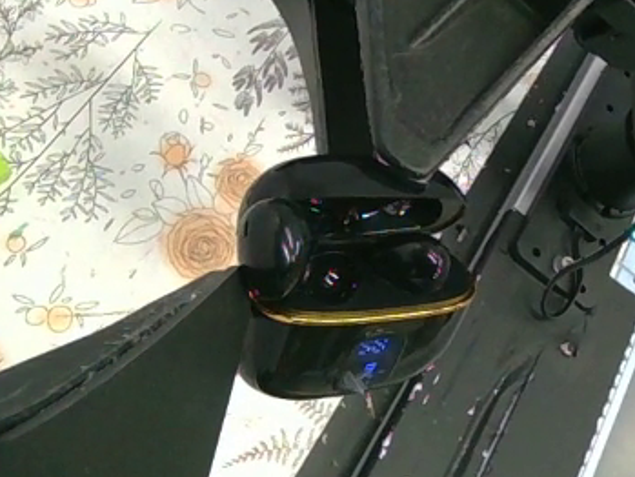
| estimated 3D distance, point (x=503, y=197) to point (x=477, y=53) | 33.8 centimeters |
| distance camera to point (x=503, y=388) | 46.7 centimeters |
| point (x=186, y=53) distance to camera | 46.5 centimeters |
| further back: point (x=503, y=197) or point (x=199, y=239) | Point (x=503, y=197) |
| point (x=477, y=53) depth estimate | 18.6 centimeters |
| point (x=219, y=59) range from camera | 47.1 centimeters |
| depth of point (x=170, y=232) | 43.4 centimeters |
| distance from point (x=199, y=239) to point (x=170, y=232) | 1.5 centimeters |
